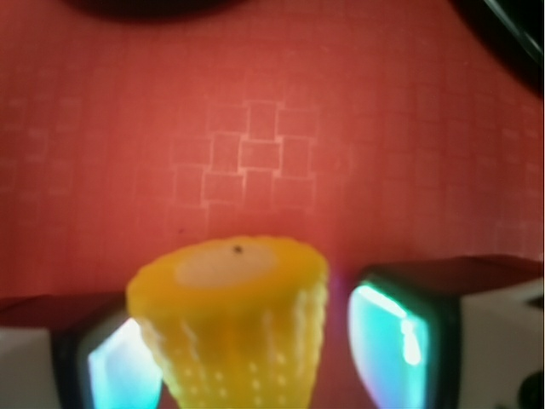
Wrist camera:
Question: quick q: point (x=324, y=37) under 6 in from the cam? True or false?
Answer: True.

Question: What's the z-distance of point (x=406, y=185) from the camera?
Answer: 2.6 in.

Question: Any idea how far point (x=44, y=88) is from point (x=297, y=31)?
Answer: 2.5 in.

Question: Give the depth of point (x=297, y=31) relative to the camera.
Answer: 2.7 in.

Question: What is the depth value of point (x=189, y=116)?
Answer: 2.6 in.

Question: Could you tell me how far apart point (x=288, y=151) and point (x=189, y=116) really are?
Answer: 1.0 in.

Question: Distance of point (x=44, y=88) from the lens?
Answer: 2.6 in.

